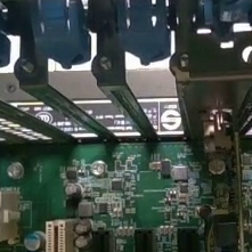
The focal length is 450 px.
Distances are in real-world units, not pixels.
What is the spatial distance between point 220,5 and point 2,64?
5.6 centimetres

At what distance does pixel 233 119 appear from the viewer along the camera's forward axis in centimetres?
16.3

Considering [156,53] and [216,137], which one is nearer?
[156,53]

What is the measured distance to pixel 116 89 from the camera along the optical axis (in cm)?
12.7

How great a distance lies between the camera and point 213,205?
8.45 inches

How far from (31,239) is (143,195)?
57 mm

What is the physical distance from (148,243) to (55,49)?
0.427 ft

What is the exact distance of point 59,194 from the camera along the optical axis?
0.227 meters

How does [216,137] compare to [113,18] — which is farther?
[216,137]

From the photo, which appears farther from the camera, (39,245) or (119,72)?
(39,245)

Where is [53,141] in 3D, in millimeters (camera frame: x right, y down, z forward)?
(-34, 8, 226)

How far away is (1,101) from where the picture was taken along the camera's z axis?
0.145 metres

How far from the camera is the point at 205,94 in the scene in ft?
0.418

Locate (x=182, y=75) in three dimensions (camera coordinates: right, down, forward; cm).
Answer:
(1.5, -1.3, 11.4)

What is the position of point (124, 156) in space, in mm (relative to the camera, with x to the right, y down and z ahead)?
(0, 16, 225)

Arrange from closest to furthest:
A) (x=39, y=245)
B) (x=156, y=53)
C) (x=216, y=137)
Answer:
(x=156, y=53)
(x=216, y=137)
(x=39, y=245)

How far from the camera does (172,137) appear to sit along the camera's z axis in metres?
0.222

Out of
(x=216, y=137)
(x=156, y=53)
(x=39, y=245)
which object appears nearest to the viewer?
(x=156, y=53)

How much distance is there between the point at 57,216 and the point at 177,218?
0.059 metres

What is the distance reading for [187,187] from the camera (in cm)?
21.8

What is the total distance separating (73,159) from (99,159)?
0.013 metres

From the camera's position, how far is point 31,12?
10.7cm

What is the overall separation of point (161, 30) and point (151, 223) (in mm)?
132
